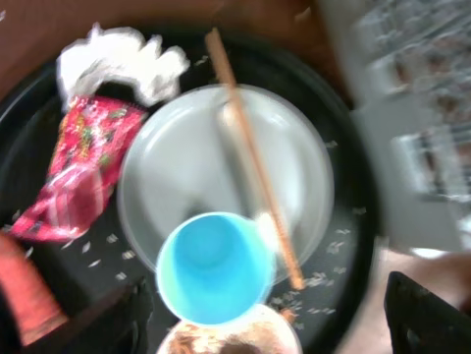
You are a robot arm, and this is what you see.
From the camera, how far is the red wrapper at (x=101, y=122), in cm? The camera is 25.3 cm from the red wrapper at (x=101, y=122).
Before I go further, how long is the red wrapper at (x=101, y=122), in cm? Around 12.0 cm, longest side.
